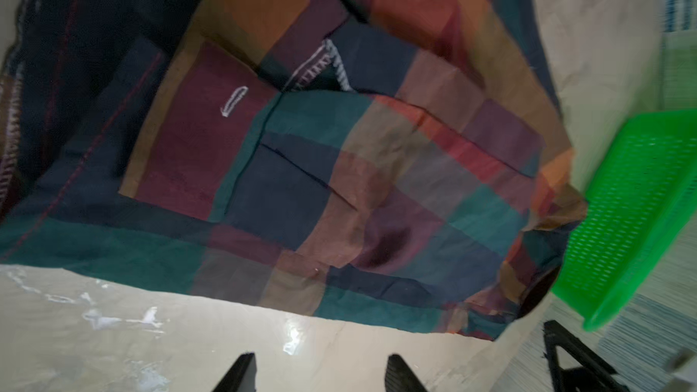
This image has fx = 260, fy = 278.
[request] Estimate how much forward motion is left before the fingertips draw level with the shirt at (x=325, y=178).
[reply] Approx. 10.3 centimeters
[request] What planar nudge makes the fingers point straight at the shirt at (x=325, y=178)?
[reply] Right 0.5 centimeters; up 3.5 centimeters
